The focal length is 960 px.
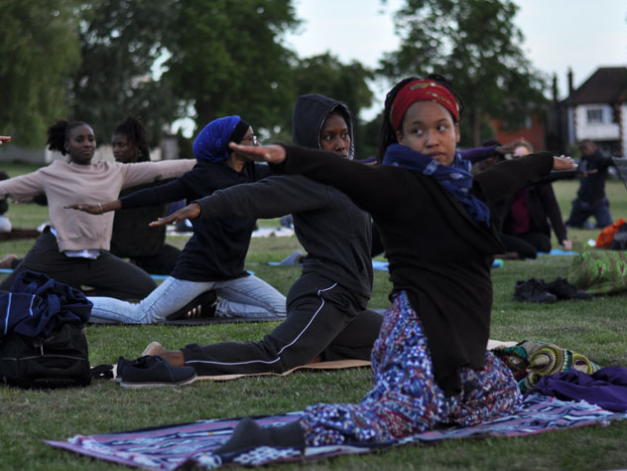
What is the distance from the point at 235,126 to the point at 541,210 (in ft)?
28.1

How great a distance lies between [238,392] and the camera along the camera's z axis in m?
5.34

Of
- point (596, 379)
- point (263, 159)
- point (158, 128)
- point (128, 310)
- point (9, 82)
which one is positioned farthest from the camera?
point (158, 128)

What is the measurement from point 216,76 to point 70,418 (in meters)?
63.0

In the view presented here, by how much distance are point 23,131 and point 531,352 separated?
33.1 metres

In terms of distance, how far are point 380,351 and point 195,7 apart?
6775 cm

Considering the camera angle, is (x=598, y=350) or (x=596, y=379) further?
(x=598, y=350)

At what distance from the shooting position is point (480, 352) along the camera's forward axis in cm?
433

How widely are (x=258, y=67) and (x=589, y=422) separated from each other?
67166mm

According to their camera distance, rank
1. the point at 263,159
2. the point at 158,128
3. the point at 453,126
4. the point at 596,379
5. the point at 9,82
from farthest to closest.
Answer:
the point at 158,128, the point at 9,82, the point at 596,379, the point at 453,126, the point at 263,159

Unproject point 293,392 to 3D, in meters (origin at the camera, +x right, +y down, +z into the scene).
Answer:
(-0.11, 0.87, 5.35)

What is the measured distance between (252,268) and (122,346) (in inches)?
245

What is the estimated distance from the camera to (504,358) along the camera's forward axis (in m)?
5.47

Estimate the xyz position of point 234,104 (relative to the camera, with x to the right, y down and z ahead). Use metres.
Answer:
(-5.58, -9.23, 68.36)

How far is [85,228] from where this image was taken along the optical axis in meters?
9.20

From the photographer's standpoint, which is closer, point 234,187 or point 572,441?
point 572,441

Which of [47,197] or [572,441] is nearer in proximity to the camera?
[572,441]

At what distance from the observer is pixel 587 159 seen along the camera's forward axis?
1971cm

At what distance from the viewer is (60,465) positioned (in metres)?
3.82

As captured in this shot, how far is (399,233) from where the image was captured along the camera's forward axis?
4.25m

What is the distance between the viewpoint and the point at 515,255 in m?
14.5

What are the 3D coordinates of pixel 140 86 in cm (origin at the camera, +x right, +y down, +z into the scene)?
(-1087, -931, 6076)

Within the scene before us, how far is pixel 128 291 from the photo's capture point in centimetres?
938
